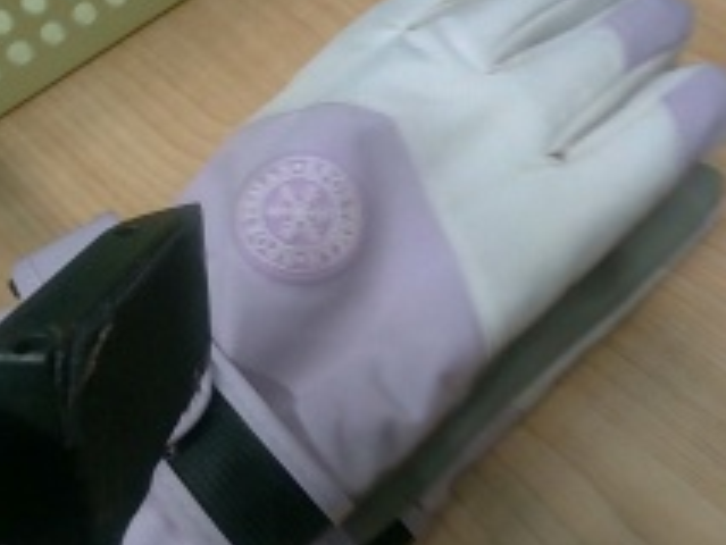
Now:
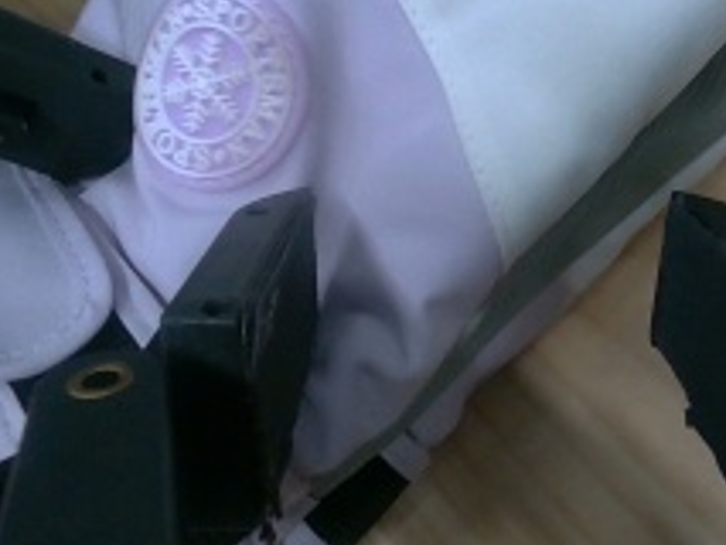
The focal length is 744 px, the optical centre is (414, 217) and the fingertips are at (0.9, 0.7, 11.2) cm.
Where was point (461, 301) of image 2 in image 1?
[458, 378]
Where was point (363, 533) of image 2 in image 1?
out of view
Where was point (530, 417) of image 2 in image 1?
[490, 498]
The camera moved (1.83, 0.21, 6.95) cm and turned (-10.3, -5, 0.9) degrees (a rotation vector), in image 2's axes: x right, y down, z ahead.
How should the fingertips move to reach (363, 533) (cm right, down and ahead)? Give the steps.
Same point in image 1: out of view, so can't triangulate
Depth ~ 12.1 cm
Right of the camera = (x - centre x) * depth / focal length = (363 - 414) * 12.1 / 744 = -0.8 cm
Down from the camera = (y - centre y) * depth / focal length = (533 - 217) * 12.1 / 744 = 5.1 cm
From the fingertips = (right, down, depth) - fingertips = (-0.8, 5.1, 12.1) - (0.9, 0.7, 11.2) = (-1.7, 4.4, 0.9) cm
Is that point where the fingertips would close? no
